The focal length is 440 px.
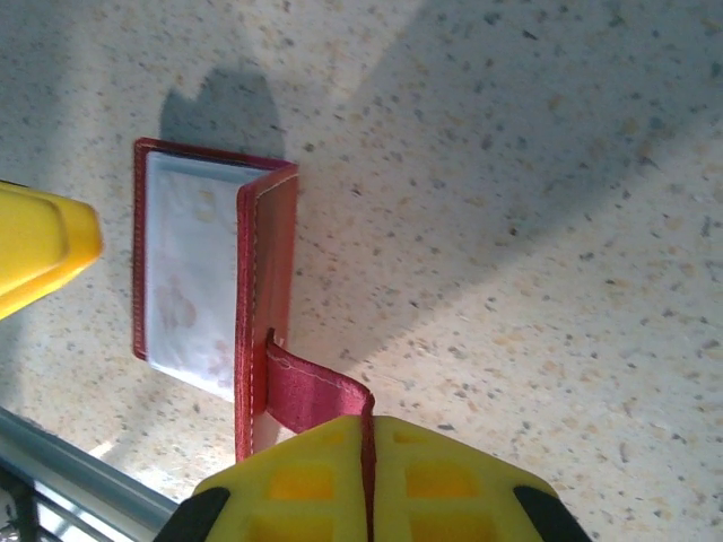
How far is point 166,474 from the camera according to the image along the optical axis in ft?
0.770

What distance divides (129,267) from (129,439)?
10.1cm

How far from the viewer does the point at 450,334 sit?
148 millimetres

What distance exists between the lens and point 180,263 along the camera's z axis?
17.7 cm

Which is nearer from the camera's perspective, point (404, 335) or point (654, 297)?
point (654, 297)

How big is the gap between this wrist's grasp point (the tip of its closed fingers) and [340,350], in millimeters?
77

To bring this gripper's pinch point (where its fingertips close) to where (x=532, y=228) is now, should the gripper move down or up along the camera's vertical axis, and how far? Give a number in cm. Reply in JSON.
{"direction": "up", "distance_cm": 4.9}

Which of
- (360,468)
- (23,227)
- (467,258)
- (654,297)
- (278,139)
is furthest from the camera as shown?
(278,139)

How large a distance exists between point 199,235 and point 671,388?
0.537 feet

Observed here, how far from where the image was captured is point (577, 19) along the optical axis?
116 mm

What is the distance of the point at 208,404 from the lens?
20.9 centimetres

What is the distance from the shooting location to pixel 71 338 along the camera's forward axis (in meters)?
0.250

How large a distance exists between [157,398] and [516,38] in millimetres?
222

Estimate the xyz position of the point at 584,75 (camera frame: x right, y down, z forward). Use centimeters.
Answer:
(5.9, -5.4, 11.7)

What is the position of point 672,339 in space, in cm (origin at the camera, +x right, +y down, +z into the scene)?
(8.5, 1.7, 12.0)

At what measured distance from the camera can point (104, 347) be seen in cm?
23.8

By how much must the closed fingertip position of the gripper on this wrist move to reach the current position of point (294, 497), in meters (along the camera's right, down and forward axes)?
(-0.013, 0.001, -0.022)

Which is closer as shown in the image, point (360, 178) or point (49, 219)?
point (49, 219)

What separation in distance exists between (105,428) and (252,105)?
0.205 m

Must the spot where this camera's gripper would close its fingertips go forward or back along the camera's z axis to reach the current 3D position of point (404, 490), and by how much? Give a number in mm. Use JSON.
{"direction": "back", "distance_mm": 29}

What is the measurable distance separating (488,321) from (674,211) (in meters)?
0.059

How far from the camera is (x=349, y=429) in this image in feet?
0.271

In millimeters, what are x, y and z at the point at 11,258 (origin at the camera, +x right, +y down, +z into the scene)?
(-77, -4, 96)

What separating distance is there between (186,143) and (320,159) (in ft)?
0.215

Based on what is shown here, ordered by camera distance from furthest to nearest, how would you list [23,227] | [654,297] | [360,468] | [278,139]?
[278,139], [654,297], [23,227], [360,468]

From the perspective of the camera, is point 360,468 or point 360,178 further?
point 360,178

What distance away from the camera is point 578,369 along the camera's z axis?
0.434 ft
